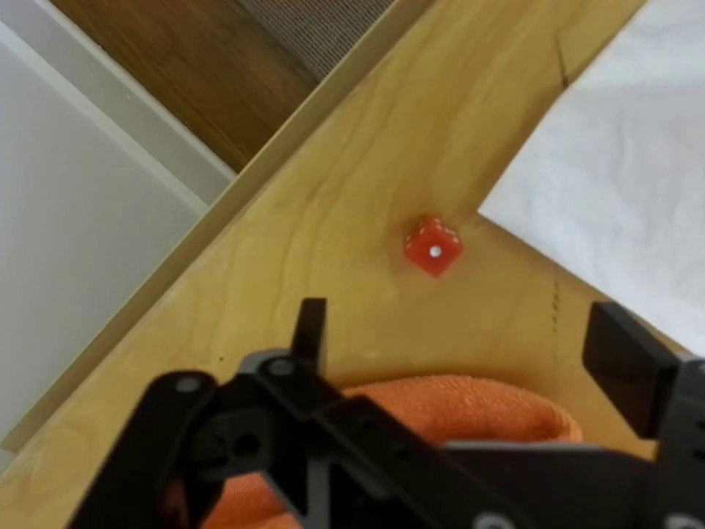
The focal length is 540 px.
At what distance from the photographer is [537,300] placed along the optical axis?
0.672 ft

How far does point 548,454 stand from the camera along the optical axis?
0.094 m

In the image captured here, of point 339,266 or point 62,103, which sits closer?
point 339,266

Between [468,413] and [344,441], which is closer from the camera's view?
[344,441]

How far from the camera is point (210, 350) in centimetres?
22.0

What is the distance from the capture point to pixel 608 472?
9.0 cm

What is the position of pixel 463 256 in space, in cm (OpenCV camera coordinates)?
(4.1, -0.3, 20.0)

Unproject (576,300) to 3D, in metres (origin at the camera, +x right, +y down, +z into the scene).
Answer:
(0.085, 0.014, 0.204)

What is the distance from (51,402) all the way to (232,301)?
0.418 ft

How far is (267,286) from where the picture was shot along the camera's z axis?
0.684ft

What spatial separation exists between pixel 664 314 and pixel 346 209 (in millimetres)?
126

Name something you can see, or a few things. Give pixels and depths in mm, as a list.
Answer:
- white sheet (689,190): 184 mm

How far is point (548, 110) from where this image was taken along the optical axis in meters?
0.176

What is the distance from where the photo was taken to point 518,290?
20.4cm

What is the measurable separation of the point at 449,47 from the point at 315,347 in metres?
0.107

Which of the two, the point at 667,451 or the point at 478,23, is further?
the point at 478,23

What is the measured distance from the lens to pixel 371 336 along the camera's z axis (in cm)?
21.4

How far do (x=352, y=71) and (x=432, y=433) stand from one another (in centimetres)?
14.7
